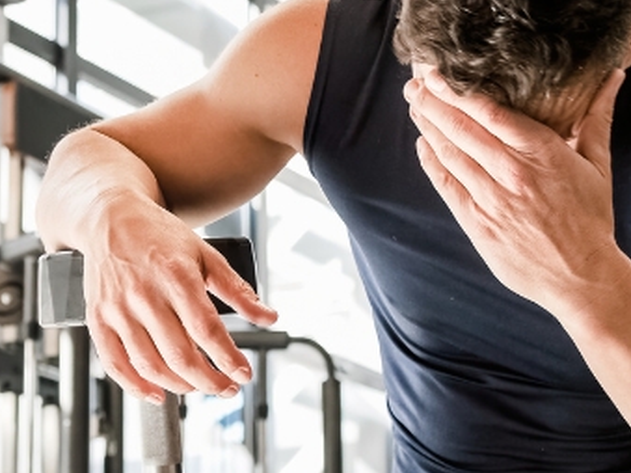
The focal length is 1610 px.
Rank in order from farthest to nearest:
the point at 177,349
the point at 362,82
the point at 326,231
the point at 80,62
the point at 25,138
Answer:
1. the point at 326,231
2. the point at 80,62
3. the point at 25,138
4. the point at 362,82
5. the point at 177,349

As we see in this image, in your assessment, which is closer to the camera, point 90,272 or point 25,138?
point 90,272

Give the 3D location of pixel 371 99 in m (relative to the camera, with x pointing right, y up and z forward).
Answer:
(0.05, 0.12, 1.39)

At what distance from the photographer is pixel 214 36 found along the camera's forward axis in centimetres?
700

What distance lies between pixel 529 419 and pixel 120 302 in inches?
18.1

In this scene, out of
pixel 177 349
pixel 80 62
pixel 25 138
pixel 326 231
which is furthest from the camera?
pixel 326 231

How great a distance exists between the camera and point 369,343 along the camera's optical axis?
7.97 meters

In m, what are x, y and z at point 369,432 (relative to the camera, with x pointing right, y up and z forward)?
(0.26, -0.96, 7.99)

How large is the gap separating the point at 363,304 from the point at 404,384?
678 cm

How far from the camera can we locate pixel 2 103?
3.45 metres

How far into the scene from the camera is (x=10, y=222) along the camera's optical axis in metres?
3.47

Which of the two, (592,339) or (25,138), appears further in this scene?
(25,138)

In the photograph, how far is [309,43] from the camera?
1.42 metres

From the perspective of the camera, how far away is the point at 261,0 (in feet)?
24.1

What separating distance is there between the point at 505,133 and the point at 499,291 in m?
0.29

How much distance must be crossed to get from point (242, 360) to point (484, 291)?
0.38m

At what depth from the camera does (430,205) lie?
4.52 ft

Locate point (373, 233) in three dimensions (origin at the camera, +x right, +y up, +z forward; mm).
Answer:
(51, 3, 1434)

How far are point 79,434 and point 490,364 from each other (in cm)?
183

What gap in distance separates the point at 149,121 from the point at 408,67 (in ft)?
0.81

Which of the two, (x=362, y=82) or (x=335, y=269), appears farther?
(x=335, y=269)

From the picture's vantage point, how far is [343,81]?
140 cm

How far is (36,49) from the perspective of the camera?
5715mm
